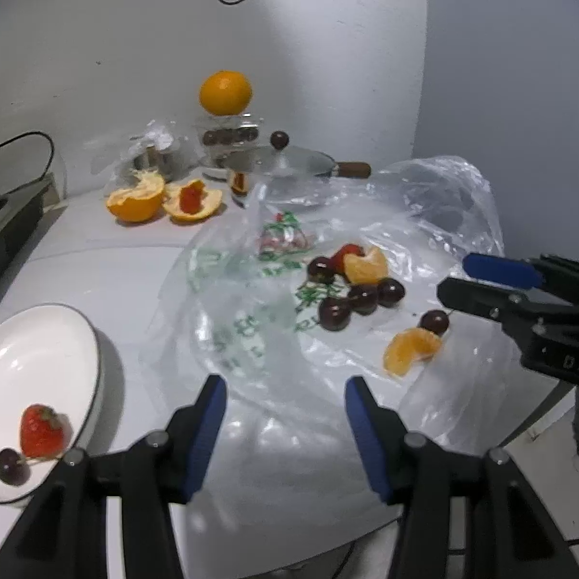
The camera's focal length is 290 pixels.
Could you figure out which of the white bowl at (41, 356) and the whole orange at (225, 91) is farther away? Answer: The whole orange.
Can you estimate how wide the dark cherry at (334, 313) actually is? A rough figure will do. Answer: Around 0.03 m.
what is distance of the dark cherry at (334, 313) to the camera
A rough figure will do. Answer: Around 0.23 m.
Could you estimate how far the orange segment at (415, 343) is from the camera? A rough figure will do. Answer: Around 0.21 m.
